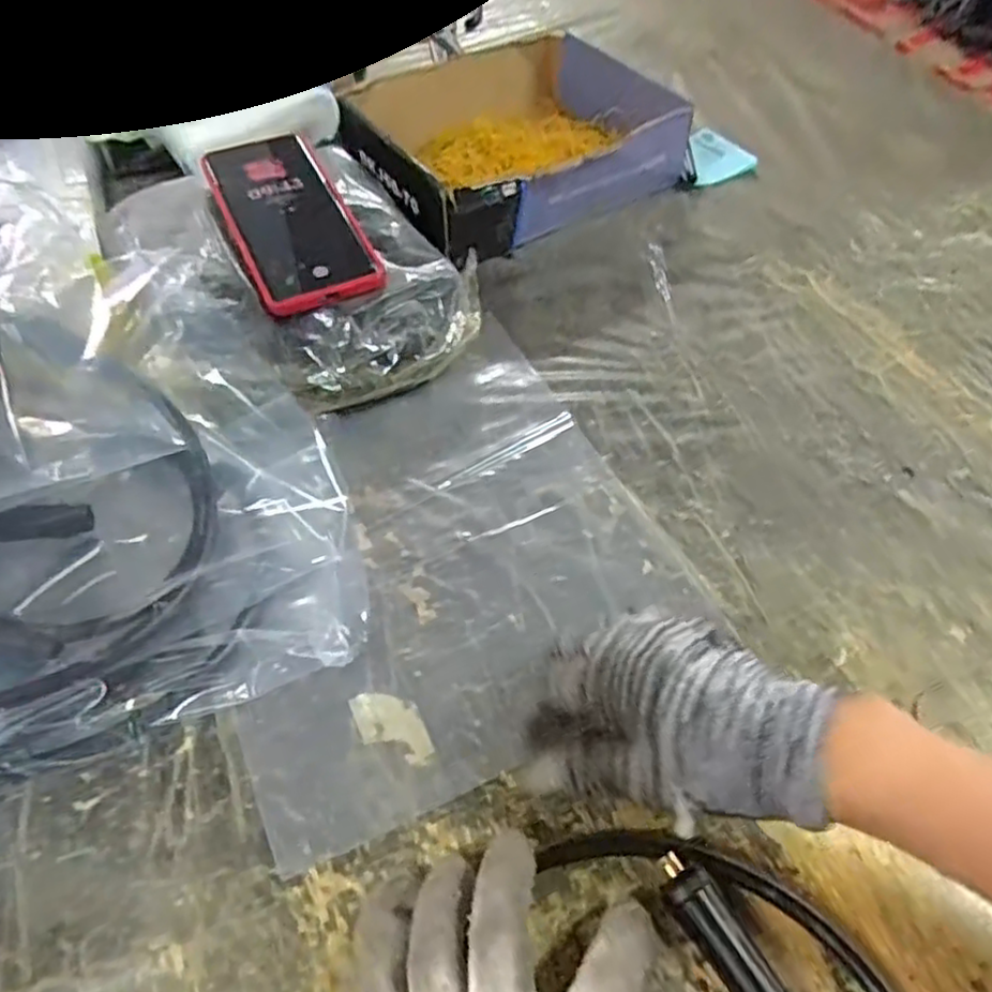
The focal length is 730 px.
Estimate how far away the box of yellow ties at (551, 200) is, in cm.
64.4
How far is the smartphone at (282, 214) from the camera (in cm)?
49.7
